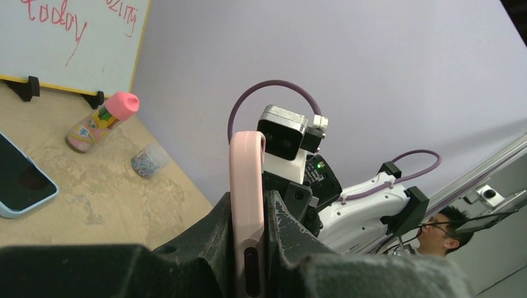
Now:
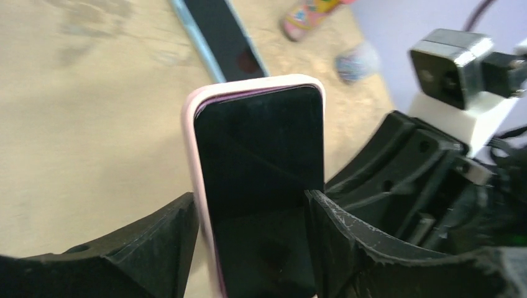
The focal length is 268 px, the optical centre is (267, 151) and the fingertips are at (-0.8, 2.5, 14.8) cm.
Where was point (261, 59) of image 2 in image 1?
[49, 174]
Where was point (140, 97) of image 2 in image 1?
out of view
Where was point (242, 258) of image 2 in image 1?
out of view
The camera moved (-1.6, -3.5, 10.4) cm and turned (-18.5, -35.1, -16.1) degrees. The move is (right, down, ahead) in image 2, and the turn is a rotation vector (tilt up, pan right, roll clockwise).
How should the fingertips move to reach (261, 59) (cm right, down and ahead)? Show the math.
Match in image 1: (49, 174)
Lens distortion: small
Without the rotation = (49, 174) rotated by (18.5, 35.1, 16.1) degrees = (256, 59)
Shift in x = 256 - 261 = -5 px, too small to triangulate
Depth ≈ 33.2 cm
Right of the camera = (x - centre x) * depth / focal length = (261 - 267) * 33.2 / 268 = -0.7 cm
Down from the camera = (y - centre y) * depth / focal length = (59 - 151) * 33.2 / 268 = -11.4 cm
From the fingertips = (right, down, depth) - fingertips = (-0.7, -11.4, 33.2) - (-0.8, 2.5, 14.8) = (0.1, -13.9, 18.4) cm
Between the fingers? no
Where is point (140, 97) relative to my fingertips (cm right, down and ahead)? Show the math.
Match in image 1: out of view, so can't triangulate
Depth ≈ 23.2 cm
Right of the camera ≈ -11.1 cm
Down from the camera ≈ -4.8 cm
From the fingertips = (right, down, depth) - fingertips = (-11.1, -4.8, 23.2) - (-0.8, 2.5, 14.8) = (-10.3, -7.3, 8.4) cm
Between the fingers? no
